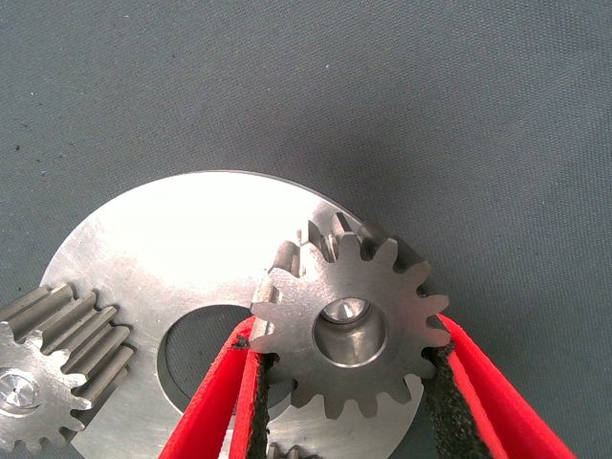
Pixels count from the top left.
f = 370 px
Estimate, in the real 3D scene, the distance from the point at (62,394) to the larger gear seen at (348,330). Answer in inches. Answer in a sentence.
distance from the point at (62,394) to the larger gear seen at (348,330) is roughly 3.2 inches
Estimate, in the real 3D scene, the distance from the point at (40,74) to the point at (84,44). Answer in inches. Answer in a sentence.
distance from the point at (40,74) to the point at (84,44) is roughly 0.7 inches
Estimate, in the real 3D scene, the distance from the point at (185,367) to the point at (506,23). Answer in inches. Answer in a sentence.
distance from the point at (185,367) to the point at (506,23) is roughly 6.3 inches
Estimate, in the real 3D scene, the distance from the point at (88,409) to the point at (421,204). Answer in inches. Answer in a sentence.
distance from the point at (88,409) to the point at (421,204) is roughly 4.6 inches
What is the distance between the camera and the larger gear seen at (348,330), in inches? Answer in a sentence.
Relative to the camera, the larger gear seen at (348,330) sits at a depth of 3.4 inches.
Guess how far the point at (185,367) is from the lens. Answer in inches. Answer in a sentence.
The point at (185,367) lies at roughly 5.4 inches from the camera.
